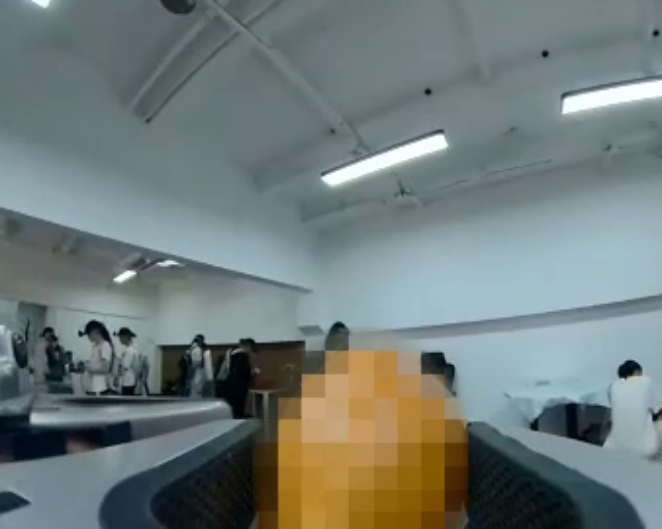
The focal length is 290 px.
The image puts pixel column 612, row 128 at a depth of 2.5 metres.
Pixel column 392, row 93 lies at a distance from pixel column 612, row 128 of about 2.7 metres.
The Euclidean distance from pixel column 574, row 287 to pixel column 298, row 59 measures 3.8 metres.
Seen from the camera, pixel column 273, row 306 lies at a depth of 5.7 metres.
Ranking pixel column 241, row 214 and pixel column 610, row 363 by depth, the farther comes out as pixel column 241, row 214.
